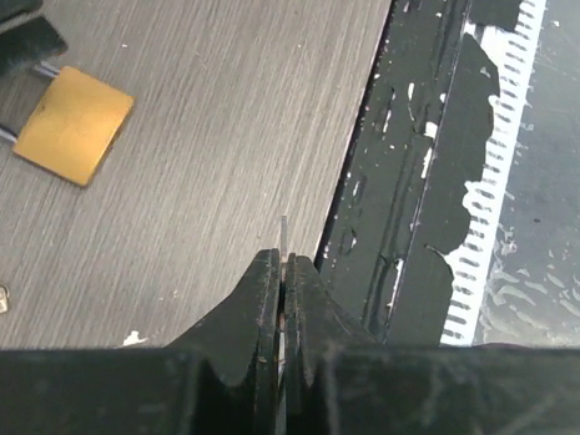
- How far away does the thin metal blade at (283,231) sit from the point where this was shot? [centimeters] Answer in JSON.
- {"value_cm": 37.8}
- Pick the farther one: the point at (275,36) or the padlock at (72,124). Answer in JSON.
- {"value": "point at (275,36)"}
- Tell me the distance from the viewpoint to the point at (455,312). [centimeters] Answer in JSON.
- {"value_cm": 39.8}
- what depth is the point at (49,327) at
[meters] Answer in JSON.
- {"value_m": 0.336}
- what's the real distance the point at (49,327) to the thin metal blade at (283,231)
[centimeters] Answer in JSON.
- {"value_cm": 16.2}
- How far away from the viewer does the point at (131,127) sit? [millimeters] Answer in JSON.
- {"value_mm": 362}
